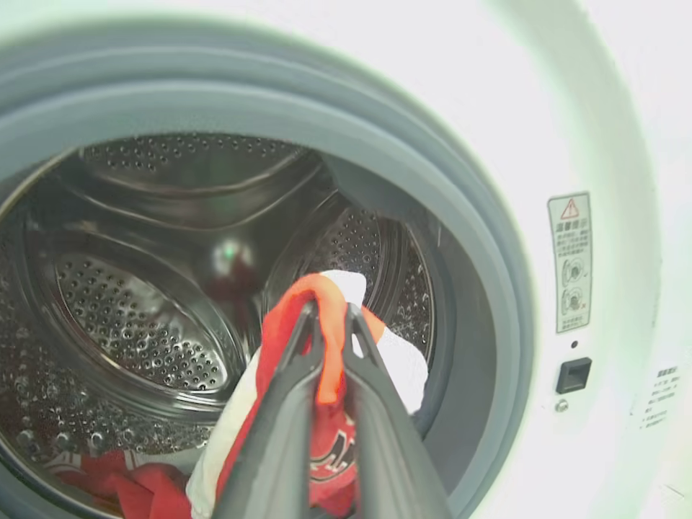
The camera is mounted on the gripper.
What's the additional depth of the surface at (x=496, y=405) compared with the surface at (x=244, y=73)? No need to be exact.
8 cm
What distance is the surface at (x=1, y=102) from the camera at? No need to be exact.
10 cm
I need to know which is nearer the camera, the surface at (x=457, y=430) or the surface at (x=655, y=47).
the surface at (x=655, y=47)
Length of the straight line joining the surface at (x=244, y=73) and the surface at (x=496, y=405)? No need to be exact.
19 cm
